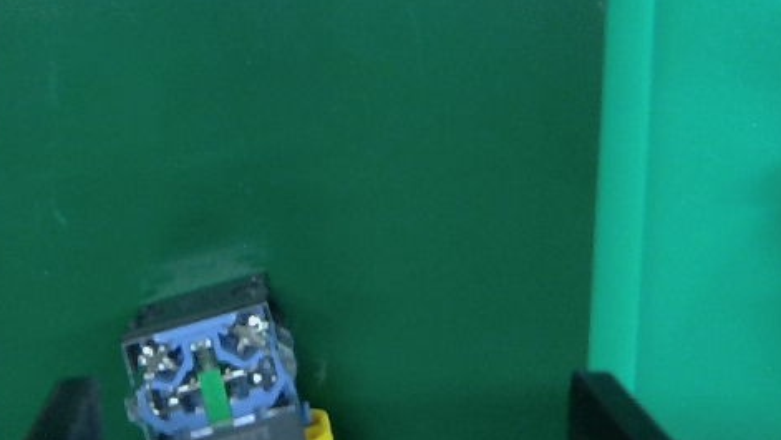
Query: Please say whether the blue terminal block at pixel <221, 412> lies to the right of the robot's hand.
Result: no
